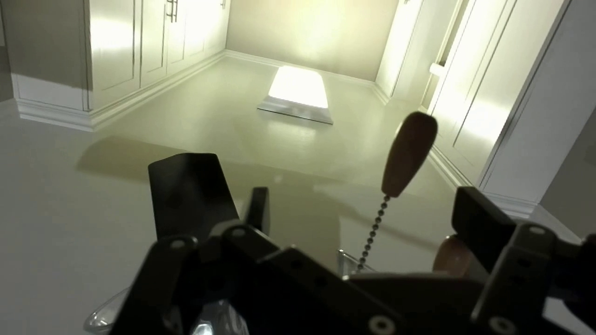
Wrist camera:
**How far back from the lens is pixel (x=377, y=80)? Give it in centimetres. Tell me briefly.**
Maybe 400 cm.

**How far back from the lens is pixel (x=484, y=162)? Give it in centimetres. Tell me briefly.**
Maybe 161 cm.

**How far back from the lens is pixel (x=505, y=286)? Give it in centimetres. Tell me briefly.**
Maybe 8 cm.

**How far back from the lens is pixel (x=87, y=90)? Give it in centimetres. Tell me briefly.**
Maybe 146 cm.

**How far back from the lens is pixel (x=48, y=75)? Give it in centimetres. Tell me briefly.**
Maybe 143 cm.

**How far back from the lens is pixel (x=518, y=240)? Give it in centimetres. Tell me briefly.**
Maybe 11 cm.

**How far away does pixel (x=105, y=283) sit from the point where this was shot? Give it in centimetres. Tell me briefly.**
Around 79 cm.

